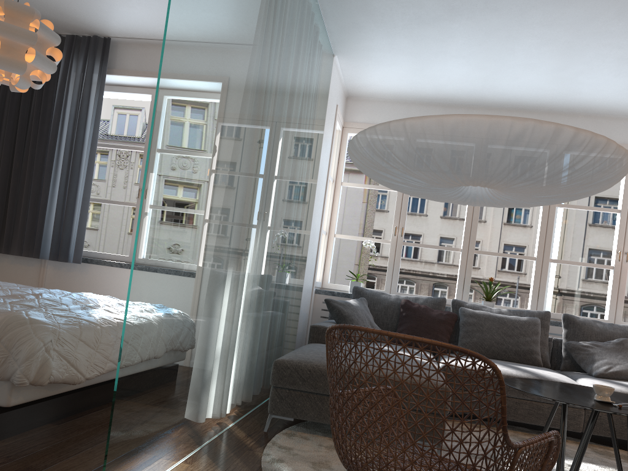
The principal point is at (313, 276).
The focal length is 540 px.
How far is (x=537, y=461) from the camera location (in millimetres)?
1781

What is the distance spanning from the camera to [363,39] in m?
4.23

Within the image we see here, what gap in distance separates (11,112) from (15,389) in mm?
3594

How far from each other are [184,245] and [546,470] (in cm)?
156

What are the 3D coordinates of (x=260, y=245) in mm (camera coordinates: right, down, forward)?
(-306, -180, 3128)

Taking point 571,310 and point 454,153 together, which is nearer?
point 454,153

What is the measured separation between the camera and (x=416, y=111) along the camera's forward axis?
5397mm

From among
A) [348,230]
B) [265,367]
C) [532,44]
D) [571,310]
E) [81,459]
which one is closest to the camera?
[81,459]

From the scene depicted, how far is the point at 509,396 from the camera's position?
3694 millimetres

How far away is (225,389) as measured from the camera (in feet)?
9.25

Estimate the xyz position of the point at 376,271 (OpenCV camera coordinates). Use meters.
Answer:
(7.24, -0.50, 62.49)

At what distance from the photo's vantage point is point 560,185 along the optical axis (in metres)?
2.64

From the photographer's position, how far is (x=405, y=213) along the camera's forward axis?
5.37 metres

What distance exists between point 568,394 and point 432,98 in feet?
11.5

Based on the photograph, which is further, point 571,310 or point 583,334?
point 571,310

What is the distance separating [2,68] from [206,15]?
1.94m

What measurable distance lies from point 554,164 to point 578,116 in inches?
127

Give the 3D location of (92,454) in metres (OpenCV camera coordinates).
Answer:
(-0.93, 0.75, 2.29)

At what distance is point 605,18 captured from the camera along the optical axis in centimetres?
350

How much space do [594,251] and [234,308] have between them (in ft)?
177

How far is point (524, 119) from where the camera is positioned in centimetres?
228

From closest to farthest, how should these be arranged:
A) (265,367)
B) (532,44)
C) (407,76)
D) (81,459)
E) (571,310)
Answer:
(81,459), (265,367), (532,44), (407,76), (571,310)

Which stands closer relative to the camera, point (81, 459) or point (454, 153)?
point (81, 459)
